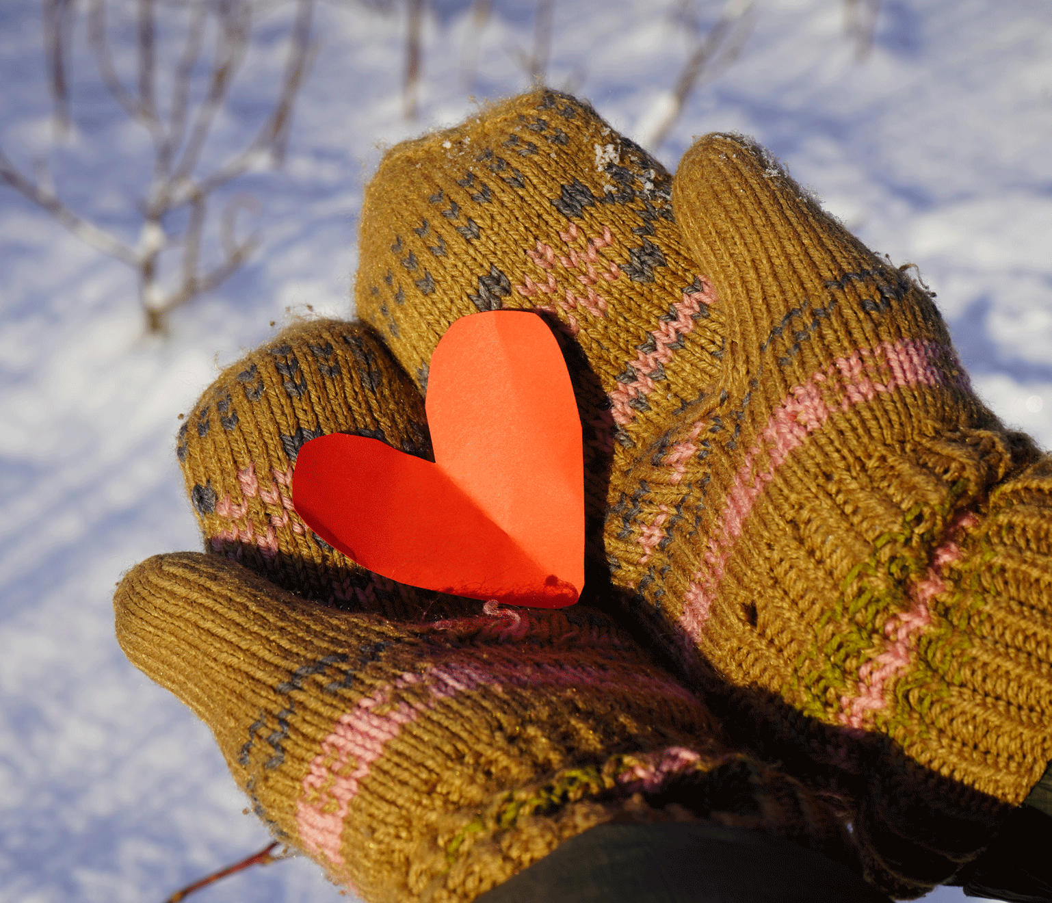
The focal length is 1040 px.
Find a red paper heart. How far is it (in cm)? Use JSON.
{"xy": [471, 477], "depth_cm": 26.1}
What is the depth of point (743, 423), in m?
0.23
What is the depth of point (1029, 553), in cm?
20.4
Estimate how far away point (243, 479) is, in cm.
26.1
